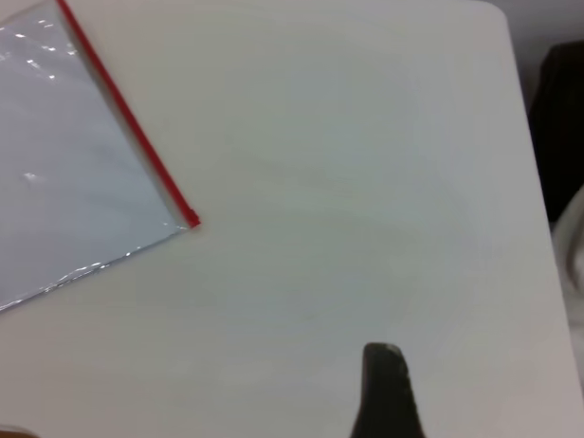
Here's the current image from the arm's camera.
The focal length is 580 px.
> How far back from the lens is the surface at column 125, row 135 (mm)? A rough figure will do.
582
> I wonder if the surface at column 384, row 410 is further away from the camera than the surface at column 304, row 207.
Nope
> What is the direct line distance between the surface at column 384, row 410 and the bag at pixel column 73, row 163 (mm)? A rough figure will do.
520
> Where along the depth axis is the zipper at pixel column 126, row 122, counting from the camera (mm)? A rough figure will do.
590
